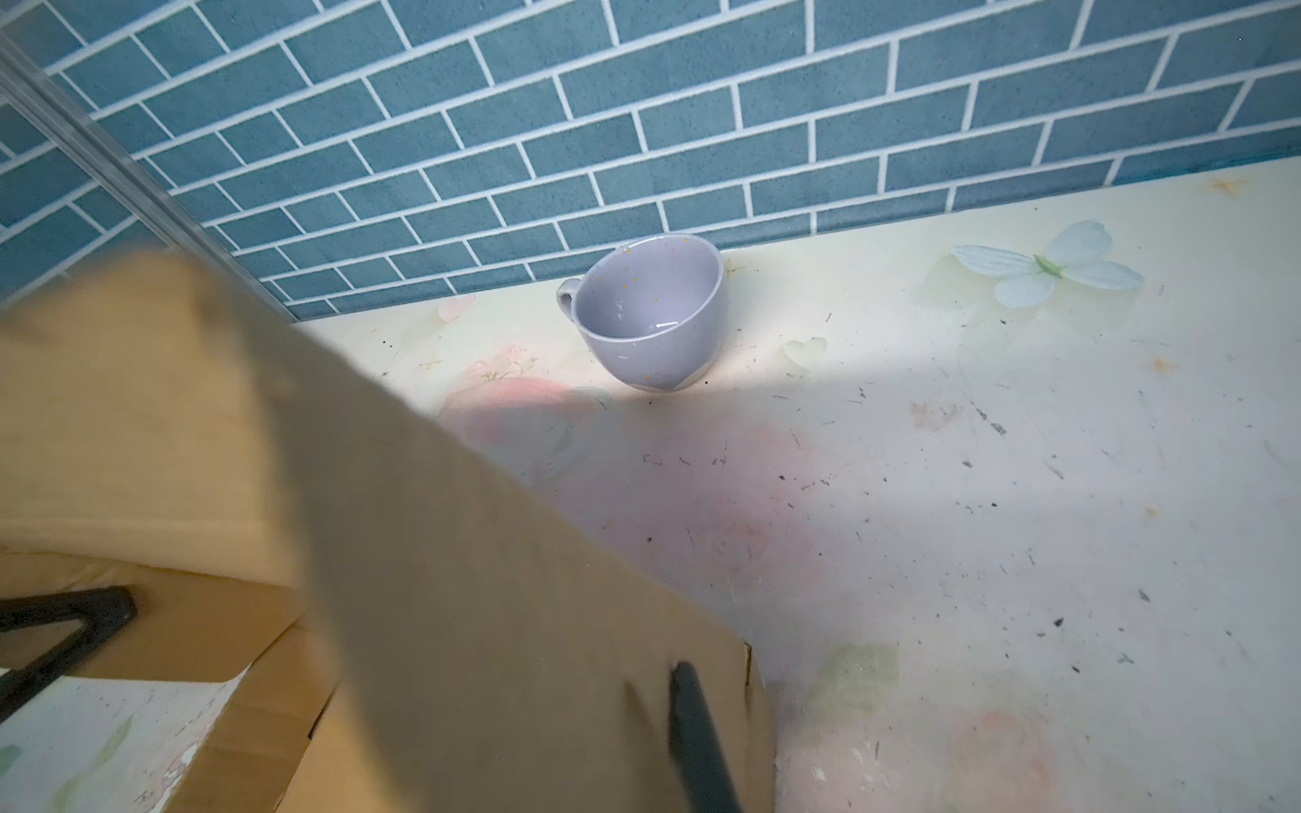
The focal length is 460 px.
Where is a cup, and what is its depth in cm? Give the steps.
Pixel: (644, 306)
Edge pixels: (619, 247), (699, 376)
Size in pixels = sqrt((699 - 619)^2 + (376 - 247)^2) = 152 px
Real size: about 13.0 cm
Distance from the camera = focal length * real size / size in pixels = 460 * 13.0 / 152 = 39.3 cm
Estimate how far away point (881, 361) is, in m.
0.344
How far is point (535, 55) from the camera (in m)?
0.422
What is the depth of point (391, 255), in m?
0.621
